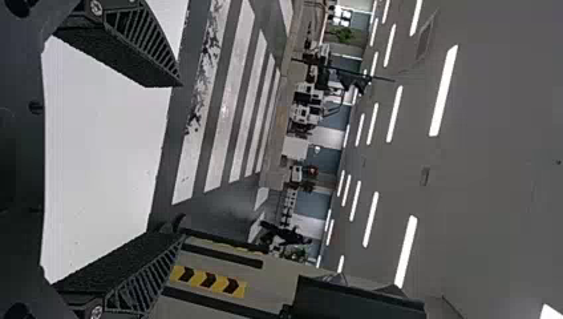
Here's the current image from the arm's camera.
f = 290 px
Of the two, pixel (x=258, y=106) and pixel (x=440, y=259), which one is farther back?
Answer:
pixel (x=258, y=106)
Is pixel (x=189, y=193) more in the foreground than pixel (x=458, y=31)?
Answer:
yes
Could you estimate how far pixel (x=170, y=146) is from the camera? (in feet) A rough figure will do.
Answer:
~7 ft
